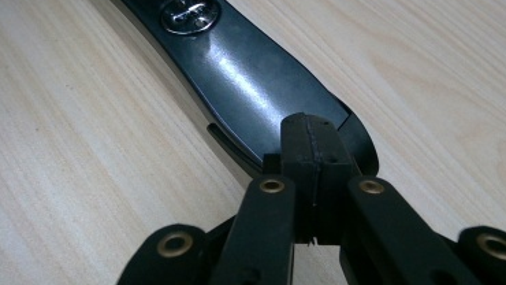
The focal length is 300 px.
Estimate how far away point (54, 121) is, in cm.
12.1
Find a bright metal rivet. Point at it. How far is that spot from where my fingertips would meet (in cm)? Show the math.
Where the fingertips would meet: pixel (302, 139), depth ≈ 11.2 cm
Bright metal rivet: pixel (189, 14), depth ≈ 13.3 cm
Ahead = object depth - fingertip depth = 13.3 - 11.2 = 2.1 cm
Right of the fingertips ≈ -4.9 cm
Down from the fingertips ≈ -5.4 cm
Total distance = √(ahead² + right² + down²) = √(2.1² + (-4.9)² + (-5.4)²) = 7.6 cm
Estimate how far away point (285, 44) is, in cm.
15.6
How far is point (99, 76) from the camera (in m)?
0.132
